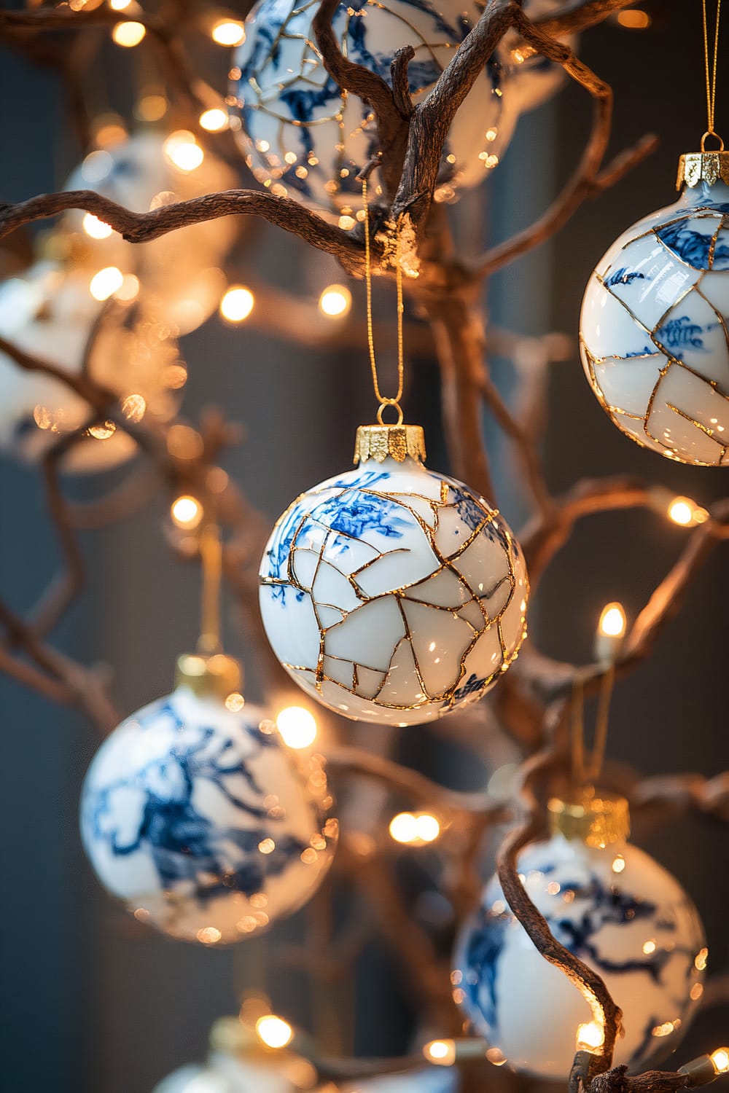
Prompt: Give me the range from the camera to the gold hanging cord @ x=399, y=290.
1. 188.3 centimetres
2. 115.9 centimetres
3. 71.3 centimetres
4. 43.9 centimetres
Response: 4. 43.9 centimetres

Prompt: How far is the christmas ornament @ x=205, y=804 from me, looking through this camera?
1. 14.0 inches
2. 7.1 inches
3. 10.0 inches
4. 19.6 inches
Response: 4. 19.6 inches

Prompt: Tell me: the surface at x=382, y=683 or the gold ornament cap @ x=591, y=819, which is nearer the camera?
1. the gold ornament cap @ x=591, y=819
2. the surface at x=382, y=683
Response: 2. the surface at x=382, y=683

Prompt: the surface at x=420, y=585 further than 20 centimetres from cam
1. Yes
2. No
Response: 1. Yes

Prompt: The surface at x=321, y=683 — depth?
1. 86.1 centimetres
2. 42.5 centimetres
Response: 2. 42.5 centimetres

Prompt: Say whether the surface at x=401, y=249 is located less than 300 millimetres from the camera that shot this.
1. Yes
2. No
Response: 2. No

